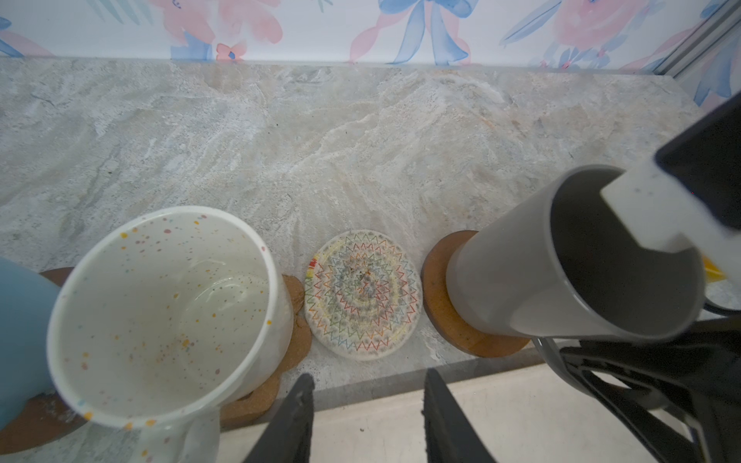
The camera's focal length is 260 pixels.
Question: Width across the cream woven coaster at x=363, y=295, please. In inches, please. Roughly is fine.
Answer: Around 4in.

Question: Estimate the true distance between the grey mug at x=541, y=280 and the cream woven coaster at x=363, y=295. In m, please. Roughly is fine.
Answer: Around 0.13m.

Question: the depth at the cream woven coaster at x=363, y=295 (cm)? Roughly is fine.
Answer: Around 22cm.

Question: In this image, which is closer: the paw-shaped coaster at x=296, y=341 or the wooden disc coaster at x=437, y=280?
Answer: The paw-shaped coaster.

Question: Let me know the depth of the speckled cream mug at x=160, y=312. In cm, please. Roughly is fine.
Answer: Around 17cm.

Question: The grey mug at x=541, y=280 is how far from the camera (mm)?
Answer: Around 133mm.

